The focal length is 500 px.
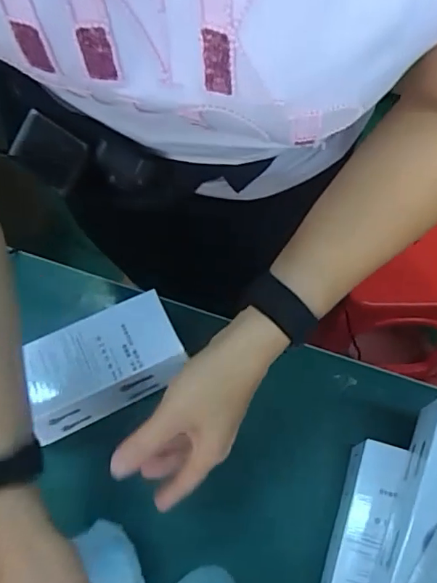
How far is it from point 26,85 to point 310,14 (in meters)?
0.304

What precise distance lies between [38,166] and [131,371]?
0.182 m

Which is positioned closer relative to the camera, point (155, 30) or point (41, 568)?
point (155, 30)

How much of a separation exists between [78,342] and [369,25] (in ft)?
1.197

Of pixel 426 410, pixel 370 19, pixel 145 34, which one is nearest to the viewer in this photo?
pixel 370 19

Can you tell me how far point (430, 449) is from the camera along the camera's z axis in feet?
1.161

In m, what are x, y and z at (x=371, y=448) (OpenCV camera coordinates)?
(0.135, 0.139, 0.419)

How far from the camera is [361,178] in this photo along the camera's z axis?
0.360 metres

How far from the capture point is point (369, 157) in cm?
36.1

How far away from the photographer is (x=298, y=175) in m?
0.483

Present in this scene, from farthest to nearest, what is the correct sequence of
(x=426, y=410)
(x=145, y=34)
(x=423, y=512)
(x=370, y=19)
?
1. (x=426, y=410)
2. (x=423, y=512)
3. (x=145, y=34)
4. (x=370, y=19)

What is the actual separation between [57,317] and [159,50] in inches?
15.68

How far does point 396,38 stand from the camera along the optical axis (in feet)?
0.685

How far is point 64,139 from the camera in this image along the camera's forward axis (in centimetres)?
42.5

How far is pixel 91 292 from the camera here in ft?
1.915

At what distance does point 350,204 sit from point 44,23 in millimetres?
216

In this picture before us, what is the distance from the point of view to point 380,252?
342mm

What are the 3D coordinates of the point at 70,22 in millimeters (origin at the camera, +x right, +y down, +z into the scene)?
(-55, -101, 215)

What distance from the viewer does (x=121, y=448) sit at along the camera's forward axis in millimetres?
346

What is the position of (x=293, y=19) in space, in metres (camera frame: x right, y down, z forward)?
(0.030, -0.101, 0.202)

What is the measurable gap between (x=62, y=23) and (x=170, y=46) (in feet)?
0.134

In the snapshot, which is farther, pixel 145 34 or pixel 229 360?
pixel 229 360

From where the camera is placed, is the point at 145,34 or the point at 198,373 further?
the point at 198,373
